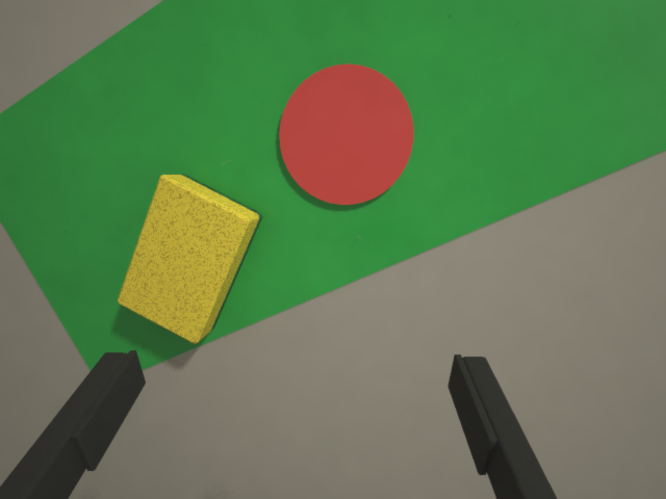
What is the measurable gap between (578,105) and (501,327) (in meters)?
0.15

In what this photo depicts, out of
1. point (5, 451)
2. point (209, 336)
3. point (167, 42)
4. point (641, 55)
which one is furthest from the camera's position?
point (5, 451)

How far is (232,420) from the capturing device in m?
0.31

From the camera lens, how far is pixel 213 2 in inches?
9.65

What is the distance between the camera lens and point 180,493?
33.8 cm

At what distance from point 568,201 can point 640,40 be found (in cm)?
9.7

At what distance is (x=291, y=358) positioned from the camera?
0.960 feet

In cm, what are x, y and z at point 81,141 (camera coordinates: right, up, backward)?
(-18.9, 8.1, -28.0)

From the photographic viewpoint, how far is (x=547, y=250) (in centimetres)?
24.7

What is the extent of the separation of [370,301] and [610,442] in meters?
0.20

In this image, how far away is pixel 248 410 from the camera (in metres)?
0.31

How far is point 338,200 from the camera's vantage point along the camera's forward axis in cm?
25.6

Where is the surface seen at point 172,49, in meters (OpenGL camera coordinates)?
(-0.110, 0.137, -0.255)

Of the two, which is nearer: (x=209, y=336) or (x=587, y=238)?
(x=587, y=238)

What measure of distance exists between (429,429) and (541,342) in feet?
0.35

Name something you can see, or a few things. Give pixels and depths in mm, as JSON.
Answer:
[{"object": "coaster", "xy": [347, 134], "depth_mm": 246}, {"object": "sponge", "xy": [187, 256], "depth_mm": 254}]

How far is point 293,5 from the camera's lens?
238mm

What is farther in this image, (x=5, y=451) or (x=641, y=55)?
(x=5, y=451)
